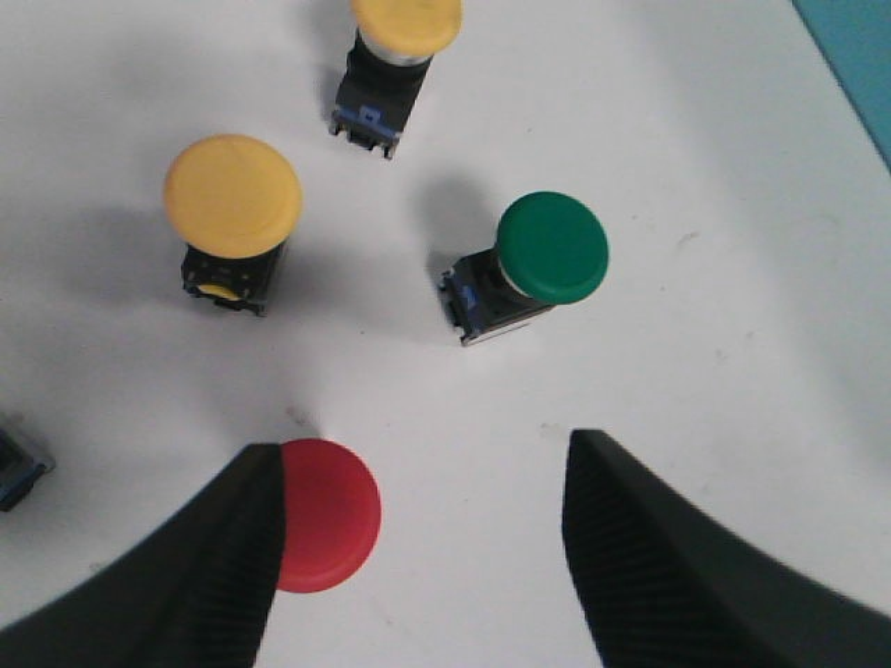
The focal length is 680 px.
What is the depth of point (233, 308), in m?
0.257
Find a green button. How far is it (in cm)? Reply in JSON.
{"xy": [553, 249], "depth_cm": 22.1}
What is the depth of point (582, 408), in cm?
29.5
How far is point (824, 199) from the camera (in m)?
0.355
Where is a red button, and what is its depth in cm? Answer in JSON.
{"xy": [327, 517], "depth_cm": 19.7}
